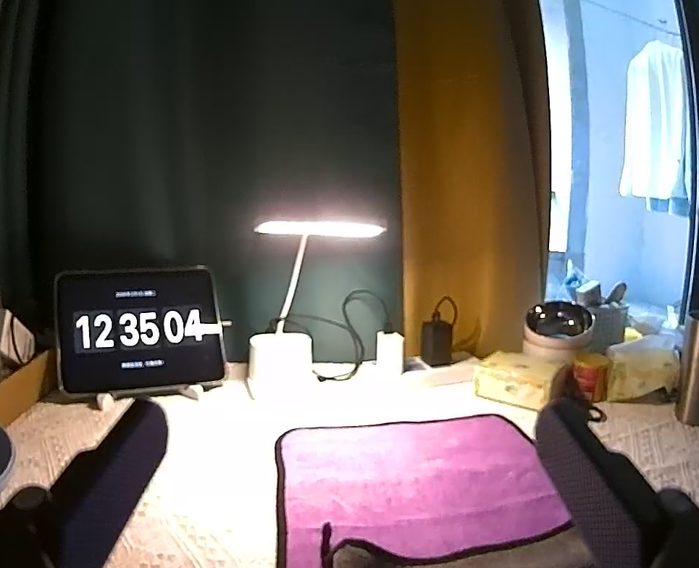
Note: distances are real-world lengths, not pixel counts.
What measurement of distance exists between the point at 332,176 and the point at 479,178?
238 millimetres

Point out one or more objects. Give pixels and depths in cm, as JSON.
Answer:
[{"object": "tablet clock", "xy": [140, 329], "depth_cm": 59.0}, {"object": "folded towel", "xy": [416, 478], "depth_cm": 42.5}, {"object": "lit desk lamp", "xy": [282, 352], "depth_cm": 64.4}, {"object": "white patterned tablecloth", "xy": [190, 544], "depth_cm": 30.9}, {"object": "tissue box", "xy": [518, 380], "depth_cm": 58.4}]

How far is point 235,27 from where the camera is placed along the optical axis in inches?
23.05

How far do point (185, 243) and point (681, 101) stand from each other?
2.104 metres

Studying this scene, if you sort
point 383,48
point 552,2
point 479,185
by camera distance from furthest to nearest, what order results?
point 552,2 > point 479,185 > point 383,48

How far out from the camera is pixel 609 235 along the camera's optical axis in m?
2.319

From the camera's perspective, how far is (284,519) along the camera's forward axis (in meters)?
0.357

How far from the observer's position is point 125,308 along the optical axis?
58.7 cm

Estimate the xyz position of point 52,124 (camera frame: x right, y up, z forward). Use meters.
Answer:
(-0.470, 0.250, 0.554)

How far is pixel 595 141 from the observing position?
219.8 centimetres

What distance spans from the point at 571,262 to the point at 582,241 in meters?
0.141

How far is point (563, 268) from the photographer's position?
7.936ft

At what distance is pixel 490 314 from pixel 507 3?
1.769ft

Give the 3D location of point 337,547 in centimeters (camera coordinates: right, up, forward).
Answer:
(-0.8, -19.2, 28.3)

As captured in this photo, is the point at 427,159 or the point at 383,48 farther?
the point at 427,159

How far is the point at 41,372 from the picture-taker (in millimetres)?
498

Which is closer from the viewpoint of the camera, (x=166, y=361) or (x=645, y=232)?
(x=166, y=361)

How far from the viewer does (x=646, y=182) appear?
5.734 feet
